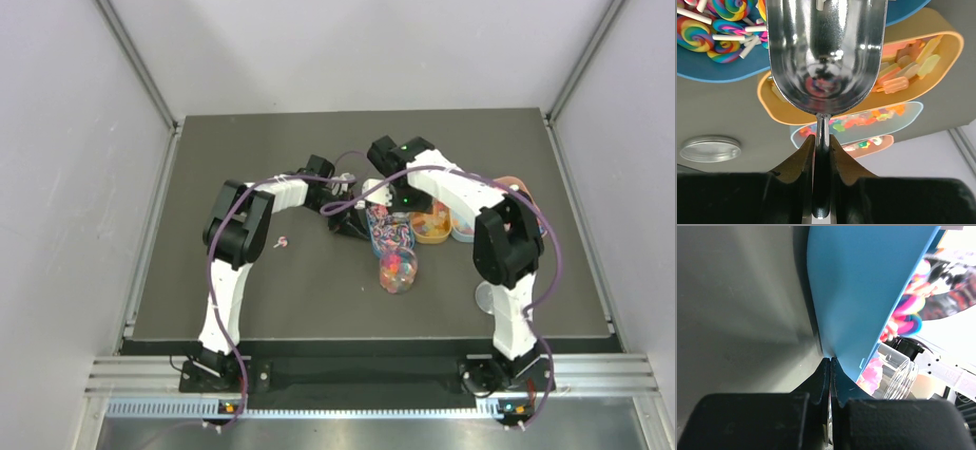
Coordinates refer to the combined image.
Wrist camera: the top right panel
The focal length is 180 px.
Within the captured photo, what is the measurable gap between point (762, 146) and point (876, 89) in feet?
0.81

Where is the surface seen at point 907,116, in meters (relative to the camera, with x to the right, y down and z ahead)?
(0.132, 0.005, 0.295)

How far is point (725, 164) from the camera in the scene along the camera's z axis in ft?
1.30

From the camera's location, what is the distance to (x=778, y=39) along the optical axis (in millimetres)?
101

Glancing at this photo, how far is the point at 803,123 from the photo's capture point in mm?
215

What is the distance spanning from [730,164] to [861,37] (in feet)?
1.33

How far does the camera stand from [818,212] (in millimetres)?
98

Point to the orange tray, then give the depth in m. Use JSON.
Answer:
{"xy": [952, 46], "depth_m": 0.171}

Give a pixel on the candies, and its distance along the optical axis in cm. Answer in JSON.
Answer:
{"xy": [705, 38], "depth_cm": 12.8}

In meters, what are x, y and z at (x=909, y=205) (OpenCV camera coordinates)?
(0.014, 0.016, 0.031)

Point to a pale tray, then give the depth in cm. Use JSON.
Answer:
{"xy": [913, 109], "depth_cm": 27.6}

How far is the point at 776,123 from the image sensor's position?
0.29 m

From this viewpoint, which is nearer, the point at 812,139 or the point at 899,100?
the point at 812,139

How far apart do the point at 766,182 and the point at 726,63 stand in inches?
5.29

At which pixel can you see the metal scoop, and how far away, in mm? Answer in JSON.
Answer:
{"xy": [826, 56], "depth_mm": 111}

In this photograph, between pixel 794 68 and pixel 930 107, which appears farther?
pixel 930 107

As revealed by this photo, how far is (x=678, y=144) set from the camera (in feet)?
0.92

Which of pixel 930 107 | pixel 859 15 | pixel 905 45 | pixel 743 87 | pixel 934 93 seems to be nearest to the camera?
pixel 859 15

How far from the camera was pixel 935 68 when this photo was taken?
0.655ft

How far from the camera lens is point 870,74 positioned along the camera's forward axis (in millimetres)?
110

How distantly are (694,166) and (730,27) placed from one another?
1.171ft
